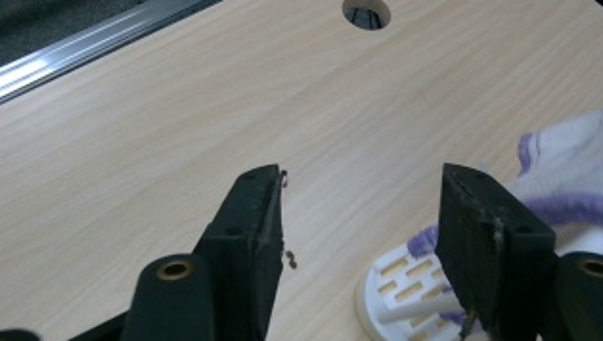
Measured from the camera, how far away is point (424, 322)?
0.836 feet

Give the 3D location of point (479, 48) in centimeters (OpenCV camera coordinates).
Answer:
(17.6, -12.0, 39.6)

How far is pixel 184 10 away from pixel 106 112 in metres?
1.022

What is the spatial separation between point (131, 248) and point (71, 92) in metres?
0.134

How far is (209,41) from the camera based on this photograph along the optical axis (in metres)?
0.360

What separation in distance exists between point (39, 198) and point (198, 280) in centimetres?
26.9

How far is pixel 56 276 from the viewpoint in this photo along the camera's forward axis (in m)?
0.265

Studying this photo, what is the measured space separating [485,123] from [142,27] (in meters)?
1.078

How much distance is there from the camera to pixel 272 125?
0.331 meters

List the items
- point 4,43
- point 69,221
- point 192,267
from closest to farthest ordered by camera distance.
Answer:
point 192,267, point 69,221, point 4,43

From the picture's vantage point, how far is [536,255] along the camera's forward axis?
2.67 inches

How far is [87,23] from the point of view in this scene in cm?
116.8

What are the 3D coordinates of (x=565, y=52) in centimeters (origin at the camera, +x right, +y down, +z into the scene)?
(27.4, -12.2, 41.0)

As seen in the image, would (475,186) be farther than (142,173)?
No

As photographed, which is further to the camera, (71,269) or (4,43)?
(4,43)

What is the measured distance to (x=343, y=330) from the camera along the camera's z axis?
269 millimetres

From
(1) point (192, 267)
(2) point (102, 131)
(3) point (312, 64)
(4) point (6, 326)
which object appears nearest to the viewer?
(1) point (192, 267)

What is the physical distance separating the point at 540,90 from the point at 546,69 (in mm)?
31

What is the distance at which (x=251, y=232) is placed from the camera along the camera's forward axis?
0.076m

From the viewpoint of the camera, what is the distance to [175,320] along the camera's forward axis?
5.9 centimetres

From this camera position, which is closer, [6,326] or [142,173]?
[6,326]

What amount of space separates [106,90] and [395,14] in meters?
0.270

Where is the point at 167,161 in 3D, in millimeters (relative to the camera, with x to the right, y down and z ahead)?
(-96, -6, 307)
